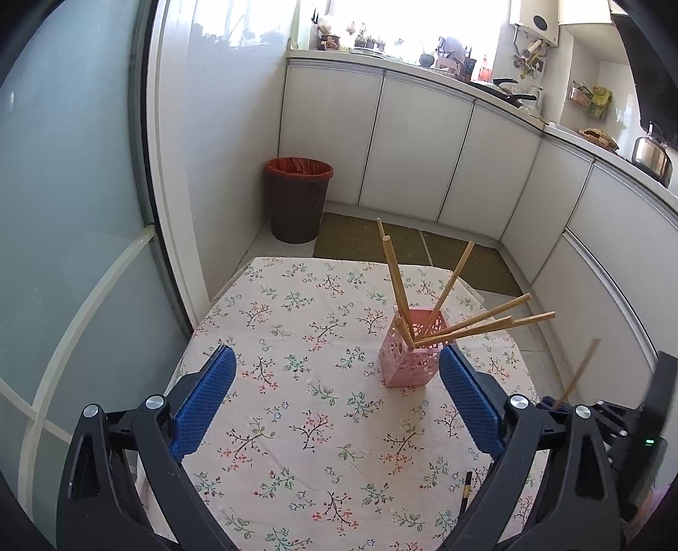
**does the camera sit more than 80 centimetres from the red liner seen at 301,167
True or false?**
true

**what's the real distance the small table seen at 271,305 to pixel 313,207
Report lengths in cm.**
61.5

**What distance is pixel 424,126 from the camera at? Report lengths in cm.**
94.2

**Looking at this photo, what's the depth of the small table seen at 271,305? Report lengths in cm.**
45.0

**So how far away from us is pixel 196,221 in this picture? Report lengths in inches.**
21.9

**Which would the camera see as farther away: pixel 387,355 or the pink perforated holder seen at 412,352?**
pixel 387,355

